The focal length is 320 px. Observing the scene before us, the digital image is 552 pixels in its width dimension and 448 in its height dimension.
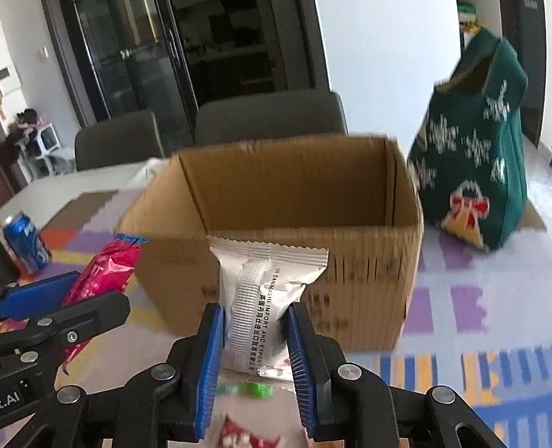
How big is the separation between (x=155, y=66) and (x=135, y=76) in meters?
0.158

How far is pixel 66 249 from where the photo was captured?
19.90 inches

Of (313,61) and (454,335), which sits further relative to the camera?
(313,61)

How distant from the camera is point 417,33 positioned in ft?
3.420

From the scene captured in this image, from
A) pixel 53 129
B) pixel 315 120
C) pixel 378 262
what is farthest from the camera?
pixel 53 129

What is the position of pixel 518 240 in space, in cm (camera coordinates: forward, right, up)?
(33.5, 32.6, -2.1)

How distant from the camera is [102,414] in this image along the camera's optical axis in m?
0.059

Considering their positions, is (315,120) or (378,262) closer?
(378,262)

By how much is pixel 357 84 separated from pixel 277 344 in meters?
1.352

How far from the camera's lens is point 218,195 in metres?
0.364

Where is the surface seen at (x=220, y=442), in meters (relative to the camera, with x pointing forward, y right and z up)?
(0.216, -0.043, -0.181)

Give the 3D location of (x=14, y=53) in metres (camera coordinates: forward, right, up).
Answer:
(1.428, -1.821, 1.226)

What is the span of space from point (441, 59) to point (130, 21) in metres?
1.583

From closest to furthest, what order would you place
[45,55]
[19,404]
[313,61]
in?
[19,404]
[313,61]
[45,55]

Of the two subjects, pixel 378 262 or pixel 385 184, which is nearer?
pixel 378 262

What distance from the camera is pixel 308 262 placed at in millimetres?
122

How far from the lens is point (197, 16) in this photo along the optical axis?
3.018m

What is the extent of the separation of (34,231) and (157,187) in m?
0.343

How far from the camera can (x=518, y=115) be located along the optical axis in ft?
0.920

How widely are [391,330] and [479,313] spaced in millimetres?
122

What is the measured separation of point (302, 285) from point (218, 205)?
273 millimetres

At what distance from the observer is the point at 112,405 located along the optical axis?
0.063 m

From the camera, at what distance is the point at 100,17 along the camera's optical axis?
1.357 m
